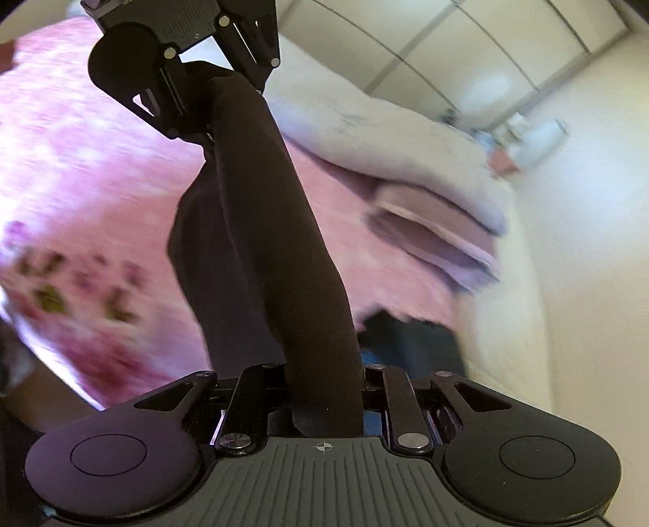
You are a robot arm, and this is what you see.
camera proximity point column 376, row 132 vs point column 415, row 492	Point column 415, row 492
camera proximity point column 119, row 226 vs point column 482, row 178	Point column 119, row 226
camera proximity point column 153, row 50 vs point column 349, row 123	Point column 153, row 50
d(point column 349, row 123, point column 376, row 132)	11 centimeters
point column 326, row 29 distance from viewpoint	133 centimeters
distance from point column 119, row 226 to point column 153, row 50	51 centimeters
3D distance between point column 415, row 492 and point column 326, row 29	200 centimeters
